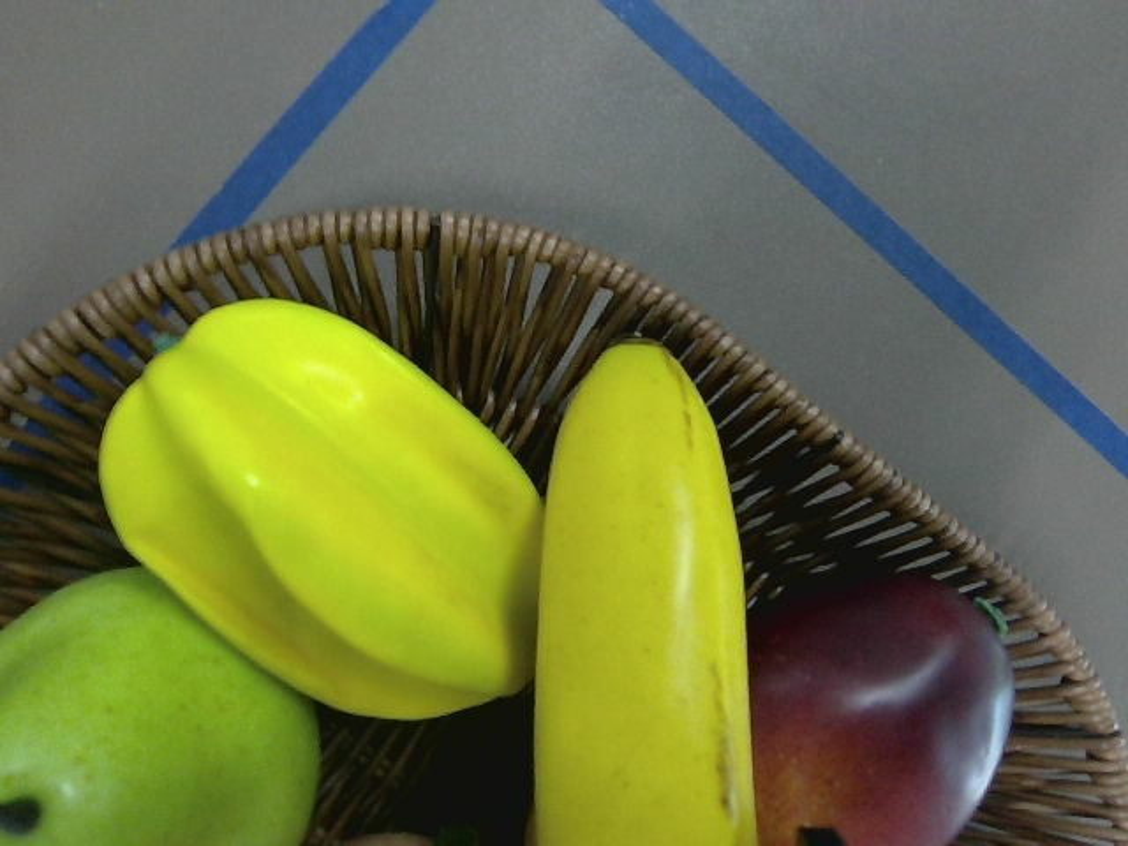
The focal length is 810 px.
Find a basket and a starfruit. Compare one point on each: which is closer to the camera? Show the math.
Basket: pixel (506, 309), depth ≈ 19.0 cm
Starfruit: pixel (304, 485), depth ≈ 14.2 cm
Depths: 14.2 < 19.0
Answer: starfruit
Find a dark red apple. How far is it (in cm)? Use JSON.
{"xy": [883, 679], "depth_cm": 17.1}
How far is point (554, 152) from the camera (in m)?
0.217
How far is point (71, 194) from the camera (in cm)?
20.1
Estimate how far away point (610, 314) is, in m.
0.186
